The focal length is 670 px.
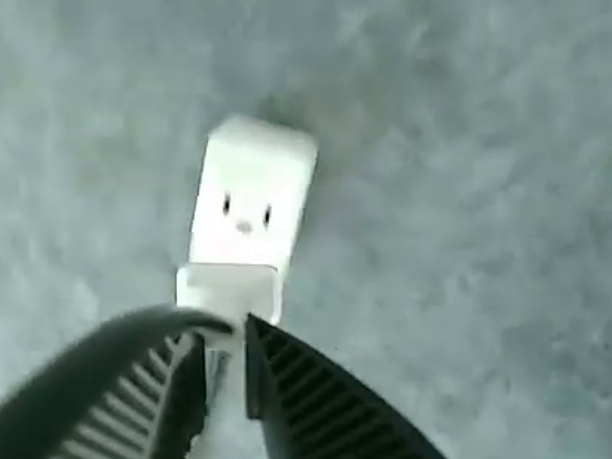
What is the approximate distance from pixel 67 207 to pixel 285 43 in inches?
3.51

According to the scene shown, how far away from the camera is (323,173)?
0.204 meters

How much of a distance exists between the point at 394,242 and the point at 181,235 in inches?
2.67

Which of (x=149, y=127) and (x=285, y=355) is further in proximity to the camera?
(x=149, y=127)

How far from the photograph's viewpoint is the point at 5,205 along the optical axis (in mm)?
221

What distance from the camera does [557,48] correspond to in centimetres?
18.6

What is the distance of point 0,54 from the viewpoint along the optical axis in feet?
0.677

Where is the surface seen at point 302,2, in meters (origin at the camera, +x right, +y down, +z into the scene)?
(-0.001, -0.064, 0.191)

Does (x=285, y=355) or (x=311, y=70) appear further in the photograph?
(x=311, y=70)

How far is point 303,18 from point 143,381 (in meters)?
0.123

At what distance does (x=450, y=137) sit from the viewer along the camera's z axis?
0.196 m

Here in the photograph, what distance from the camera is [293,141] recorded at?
0.627ft

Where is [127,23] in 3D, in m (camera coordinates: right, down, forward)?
(-0.053, -0.061, 0.199)

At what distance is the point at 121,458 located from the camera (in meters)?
0.090

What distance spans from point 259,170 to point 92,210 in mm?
65

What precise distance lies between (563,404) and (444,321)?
0.045 meters

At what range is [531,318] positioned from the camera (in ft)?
0.681

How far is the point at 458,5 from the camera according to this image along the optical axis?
0.186 meters

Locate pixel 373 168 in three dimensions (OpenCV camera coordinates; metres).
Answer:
(0.020, -0.018, 0.202)

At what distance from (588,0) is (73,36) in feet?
0.481
